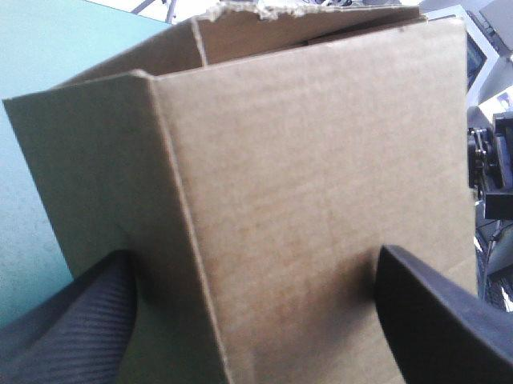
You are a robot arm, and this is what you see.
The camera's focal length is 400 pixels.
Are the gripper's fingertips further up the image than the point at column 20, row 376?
Yes.
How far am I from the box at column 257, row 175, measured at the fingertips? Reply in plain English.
From the end effector fingertips to the box at column 257, row 175 it is 3.8 cm.
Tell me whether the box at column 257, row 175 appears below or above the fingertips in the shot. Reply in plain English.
In the shot, the box at column 257, row 175 is above the fingertips.
